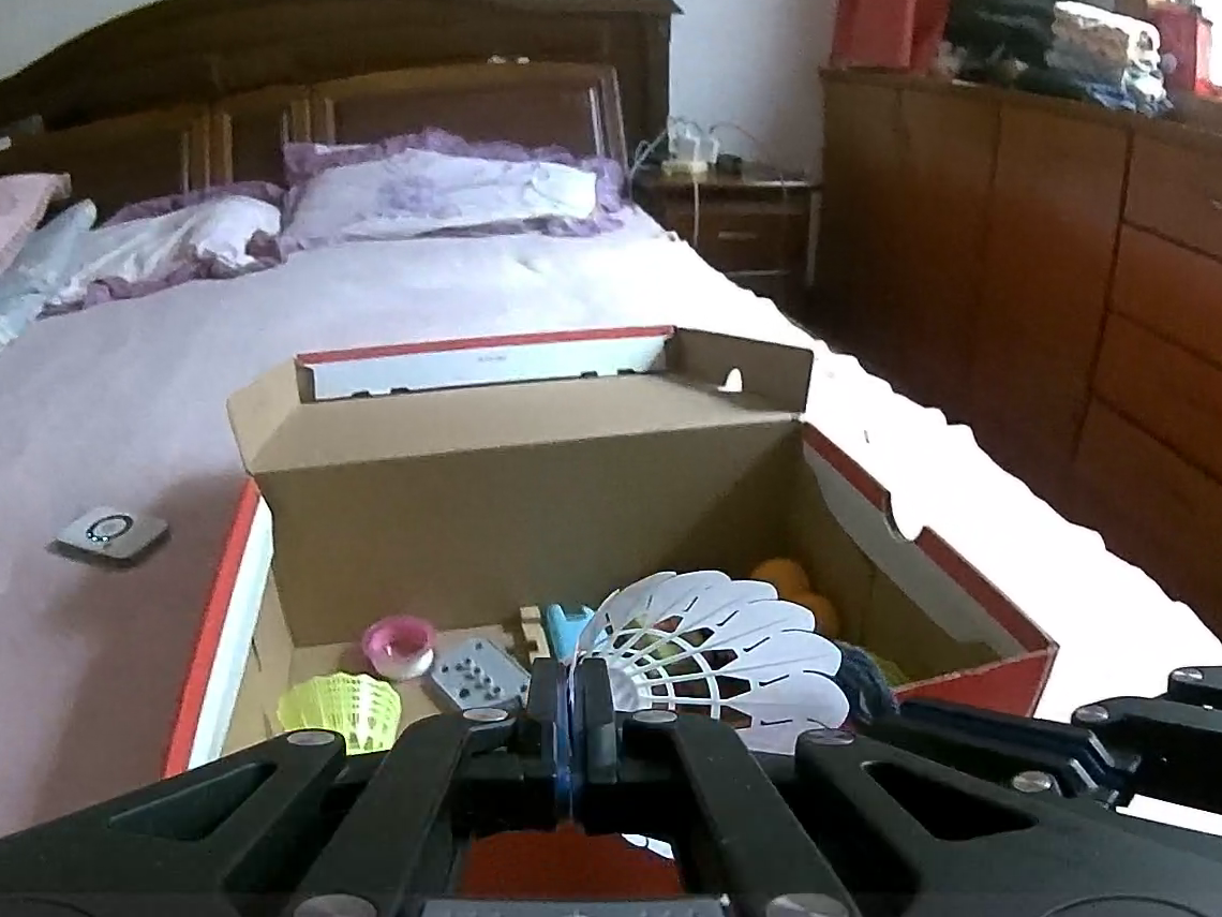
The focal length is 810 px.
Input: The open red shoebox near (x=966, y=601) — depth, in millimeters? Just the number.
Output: 325
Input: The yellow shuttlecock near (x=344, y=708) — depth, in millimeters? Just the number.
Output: 358
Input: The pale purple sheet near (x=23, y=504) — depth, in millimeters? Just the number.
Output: 644
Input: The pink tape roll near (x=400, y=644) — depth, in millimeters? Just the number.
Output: 471
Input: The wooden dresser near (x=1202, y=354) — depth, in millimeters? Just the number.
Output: 1019
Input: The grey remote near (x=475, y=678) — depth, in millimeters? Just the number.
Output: 432
